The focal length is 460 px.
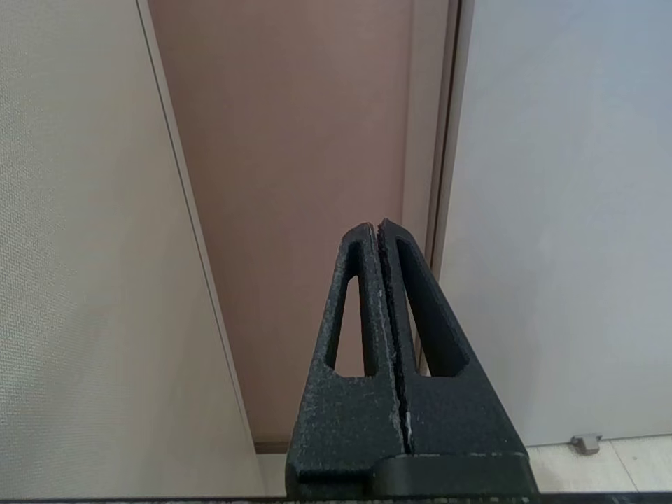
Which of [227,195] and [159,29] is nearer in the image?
[159,29]

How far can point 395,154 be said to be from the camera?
55.2 cm

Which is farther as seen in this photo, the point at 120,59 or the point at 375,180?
the point at 375,180

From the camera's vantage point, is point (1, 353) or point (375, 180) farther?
point (375, 180)

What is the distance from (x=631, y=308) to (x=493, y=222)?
271 millimetres

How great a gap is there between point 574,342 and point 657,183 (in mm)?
266

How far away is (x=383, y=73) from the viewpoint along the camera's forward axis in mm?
502

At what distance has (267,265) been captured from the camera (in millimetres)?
641

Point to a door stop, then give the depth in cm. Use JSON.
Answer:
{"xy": [584, 443], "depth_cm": 81.5}

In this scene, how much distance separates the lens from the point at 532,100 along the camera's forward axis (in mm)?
482

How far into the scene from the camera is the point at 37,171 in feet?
0.760

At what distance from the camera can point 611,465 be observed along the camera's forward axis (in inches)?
31.64

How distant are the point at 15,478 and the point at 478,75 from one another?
0.488 m

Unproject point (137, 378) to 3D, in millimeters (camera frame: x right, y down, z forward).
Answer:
(-146, 93, 332)

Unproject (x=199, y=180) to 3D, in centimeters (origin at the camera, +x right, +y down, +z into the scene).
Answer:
(-17.1, -8.9, 57.2)

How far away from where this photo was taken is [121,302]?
312mm

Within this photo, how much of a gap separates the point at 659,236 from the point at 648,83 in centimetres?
20.9

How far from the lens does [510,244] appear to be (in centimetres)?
58.3
